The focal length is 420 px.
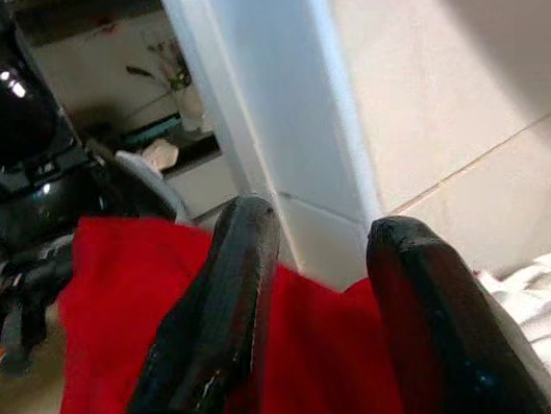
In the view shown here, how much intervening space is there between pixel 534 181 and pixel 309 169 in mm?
221

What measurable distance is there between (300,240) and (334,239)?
0.068m

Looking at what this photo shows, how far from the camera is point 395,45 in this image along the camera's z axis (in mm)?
265

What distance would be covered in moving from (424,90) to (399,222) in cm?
22.5

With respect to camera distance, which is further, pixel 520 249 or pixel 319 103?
pixel 520 249

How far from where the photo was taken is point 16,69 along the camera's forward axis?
70.7cm

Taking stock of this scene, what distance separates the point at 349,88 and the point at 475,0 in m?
0.128

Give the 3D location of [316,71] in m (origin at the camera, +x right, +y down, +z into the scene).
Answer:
(0.025, -0.086, 0.262)

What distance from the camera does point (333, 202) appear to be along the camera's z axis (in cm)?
32.8

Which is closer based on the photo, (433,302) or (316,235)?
(433,302)

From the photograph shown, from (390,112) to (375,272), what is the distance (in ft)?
0.669

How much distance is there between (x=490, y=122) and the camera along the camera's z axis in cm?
33.1

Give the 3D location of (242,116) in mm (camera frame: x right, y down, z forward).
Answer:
(-31, -84, 384)

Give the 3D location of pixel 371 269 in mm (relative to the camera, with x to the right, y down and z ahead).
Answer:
(22, 15, 99)

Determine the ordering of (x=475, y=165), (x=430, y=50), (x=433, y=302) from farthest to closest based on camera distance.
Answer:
(x=475, y=165), (x=430, y=50), (x=433, y=302)

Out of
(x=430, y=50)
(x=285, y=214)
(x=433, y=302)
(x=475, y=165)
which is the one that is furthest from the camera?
(x=285, y=214)

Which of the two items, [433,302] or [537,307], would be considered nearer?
[433,302]

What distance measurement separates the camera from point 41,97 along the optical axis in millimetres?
736

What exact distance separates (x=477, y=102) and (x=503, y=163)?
0.224 ft

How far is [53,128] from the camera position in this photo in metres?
0.752

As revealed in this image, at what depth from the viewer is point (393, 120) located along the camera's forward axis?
27.9cm

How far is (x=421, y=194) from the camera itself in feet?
1.020

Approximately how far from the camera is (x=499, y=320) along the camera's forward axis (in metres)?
0.062
